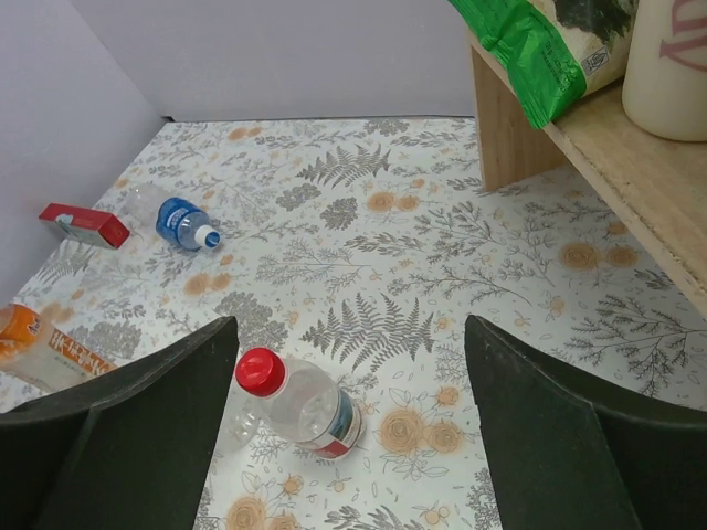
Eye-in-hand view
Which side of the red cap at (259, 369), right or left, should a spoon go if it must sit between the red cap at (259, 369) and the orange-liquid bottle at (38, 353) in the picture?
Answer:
left
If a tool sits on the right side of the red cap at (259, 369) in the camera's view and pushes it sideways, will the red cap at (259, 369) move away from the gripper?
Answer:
yes
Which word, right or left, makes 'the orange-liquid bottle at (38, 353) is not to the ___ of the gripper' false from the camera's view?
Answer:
left
